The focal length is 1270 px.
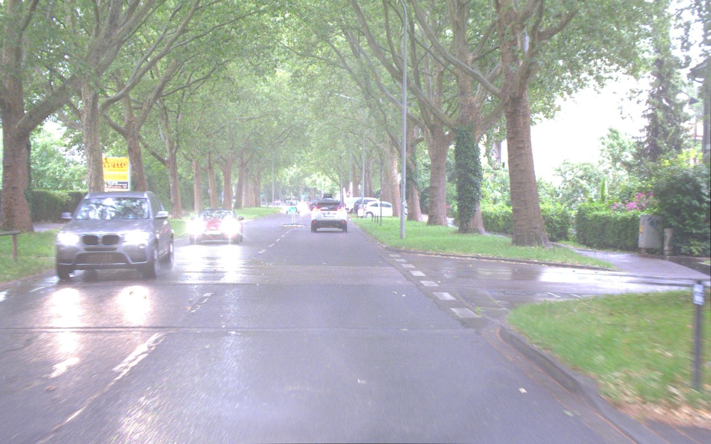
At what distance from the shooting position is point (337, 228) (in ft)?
201

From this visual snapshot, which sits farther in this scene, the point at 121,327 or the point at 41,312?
the point at 41,312

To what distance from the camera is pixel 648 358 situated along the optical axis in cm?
1047

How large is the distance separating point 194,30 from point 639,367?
49659 mm

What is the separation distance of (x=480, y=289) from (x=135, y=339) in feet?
30.1

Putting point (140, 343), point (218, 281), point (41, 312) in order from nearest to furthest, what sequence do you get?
point (140, 343) → point (41, 312) → point (218, 281)

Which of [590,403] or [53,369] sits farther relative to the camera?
[53,369]

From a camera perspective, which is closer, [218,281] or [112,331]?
[112,331]

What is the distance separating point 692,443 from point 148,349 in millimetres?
6085

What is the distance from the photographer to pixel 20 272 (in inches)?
923

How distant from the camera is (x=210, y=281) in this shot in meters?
22.1

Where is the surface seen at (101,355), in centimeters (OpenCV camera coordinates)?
(-235, 128, 1185)

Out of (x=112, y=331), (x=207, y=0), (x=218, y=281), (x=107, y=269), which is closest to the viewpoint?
(x=112, y=331)

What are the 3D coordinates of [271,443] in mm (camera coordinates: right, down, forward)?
(-511, 1402, 7914)

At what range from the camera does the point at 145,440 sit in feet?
26.1

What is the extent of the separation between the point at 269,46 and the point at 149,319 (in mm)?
57196

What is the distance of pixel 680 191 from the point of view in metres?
38.5

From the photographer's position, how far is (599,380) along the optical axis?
9.72 m

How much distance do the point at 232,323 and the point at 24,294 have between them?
12.7 metres

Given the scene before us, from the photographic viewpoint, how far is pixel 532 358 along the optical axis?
12.1 metres

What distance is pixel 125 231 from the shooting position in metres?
23.9

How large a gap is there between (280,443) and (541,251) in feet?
89.8

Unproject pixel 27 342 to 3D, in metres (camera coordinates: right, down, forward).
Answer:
(-3.35, 1.28, 13.07)
